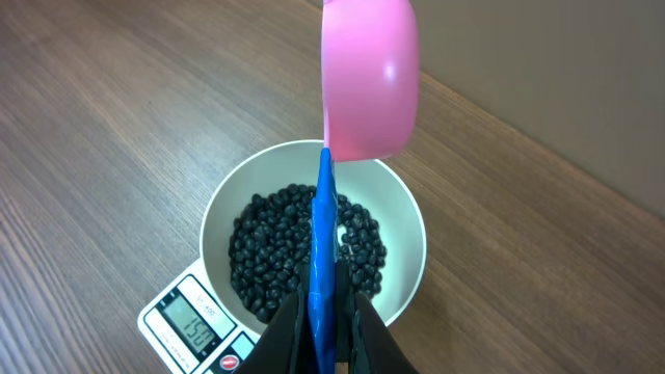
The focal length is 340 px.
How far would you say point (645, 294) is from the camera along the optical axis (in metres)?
0.34

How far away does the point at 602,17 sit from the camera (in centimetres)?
32.1

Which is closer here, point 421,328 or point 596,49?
point 421,328

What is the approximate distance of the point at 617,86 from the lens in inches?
13.61

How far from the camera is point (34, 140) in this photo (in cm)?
40.0

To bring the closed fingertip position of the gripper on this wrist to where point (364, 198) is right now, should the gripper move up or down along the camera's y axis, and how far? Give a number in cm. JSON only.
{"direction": "up", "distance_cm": 2.3}

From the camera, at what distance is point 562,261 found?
1.176 feet

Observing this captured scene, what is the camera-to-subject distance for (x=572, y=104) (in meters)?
0.39

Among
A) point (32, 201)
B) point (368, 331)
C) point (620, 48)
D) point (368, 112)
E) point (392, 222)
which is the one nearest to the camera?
point (368, 331)

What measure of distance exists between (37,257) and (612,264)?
59.6 cm

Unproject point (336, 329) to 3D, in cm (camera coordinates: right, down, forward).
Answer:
(0.2, 3.5, 8.2)

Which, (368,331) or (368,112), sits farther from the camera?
(368,112)

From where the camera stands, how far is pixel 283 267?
11.00 inches

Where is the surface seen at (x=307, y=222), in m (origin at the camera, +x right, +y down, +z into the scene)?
(-0.020, 0.033, 0.308)

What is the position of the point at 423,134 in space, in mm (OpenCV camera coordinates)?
(122, -67, 436)

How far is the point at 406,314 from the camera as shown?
1.061 feet

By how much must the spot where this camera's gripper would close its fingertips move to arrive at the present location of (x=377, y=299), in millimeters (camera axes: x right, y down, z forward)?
(41, 59, 185)

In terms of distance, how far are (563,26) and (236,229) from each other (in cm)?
38.6

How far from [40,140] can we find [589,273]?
25.28 inches

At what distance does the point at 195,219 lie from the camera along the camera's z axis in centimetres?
36.1

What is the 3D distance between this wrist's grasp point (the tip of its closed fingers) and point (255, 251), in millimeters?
195

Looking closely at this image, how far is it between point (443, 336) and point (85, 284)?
345 mm

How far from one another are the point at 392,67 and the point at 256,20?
50.7 centimetres

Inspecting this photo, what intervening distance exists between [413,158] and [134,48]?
430mm

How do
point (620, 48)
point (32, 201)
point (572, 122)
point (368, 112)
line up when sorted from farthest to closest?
point (572, 122) > point (32, 201) > point (620, 48) > point (368, 112)

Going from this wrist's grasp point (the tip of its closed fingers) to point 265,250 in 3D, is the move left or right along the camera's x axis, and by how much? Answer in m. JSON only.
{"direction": "left", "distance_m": 0.052}
